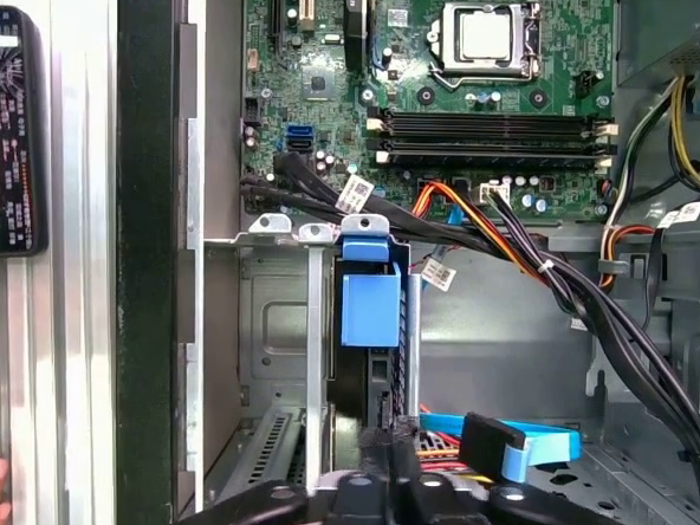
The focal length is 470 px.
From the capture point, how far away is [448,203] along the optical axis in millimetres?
302

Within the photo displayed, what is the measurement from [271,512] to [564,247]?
27.7cm

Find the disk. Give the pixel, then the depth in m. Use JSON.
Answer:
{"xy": [370, 331], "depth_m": 0.168}

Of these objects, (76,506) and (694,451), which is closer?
(694,451)

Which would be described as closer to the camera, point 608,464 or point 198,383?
point 198,383

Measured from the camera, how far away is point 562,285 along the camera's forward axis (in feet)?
0.821

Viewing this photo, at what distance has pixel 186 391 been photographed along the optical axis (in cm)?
15.9

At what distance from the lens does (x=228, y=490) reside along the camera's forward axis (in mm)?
208

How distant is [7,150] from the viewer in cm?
31.3

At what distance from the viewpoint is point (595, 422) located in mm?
326

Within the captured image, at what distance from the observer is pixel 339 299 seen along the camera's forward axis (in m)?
0.173

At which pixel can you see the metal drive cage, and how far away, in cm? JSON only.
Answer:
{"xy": [277, 331], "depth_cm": 32.3}

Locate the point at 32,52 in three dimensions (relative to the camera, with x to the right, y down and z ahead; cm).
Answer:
(-21.3, -14.1, 31.5)

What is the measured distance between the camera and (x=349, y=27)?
0.789 ft

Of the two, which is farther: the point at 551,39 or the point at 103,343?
the point at 103,343

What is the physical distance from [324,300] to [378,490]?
80 mm

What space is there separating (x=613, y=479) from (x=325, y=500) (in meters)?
0.219

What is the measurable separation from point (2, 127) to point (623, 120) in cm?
42.0

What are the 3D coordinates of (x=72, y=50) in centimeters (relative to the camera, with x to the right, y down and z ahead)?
(-19.1, -14.6, 32.3)
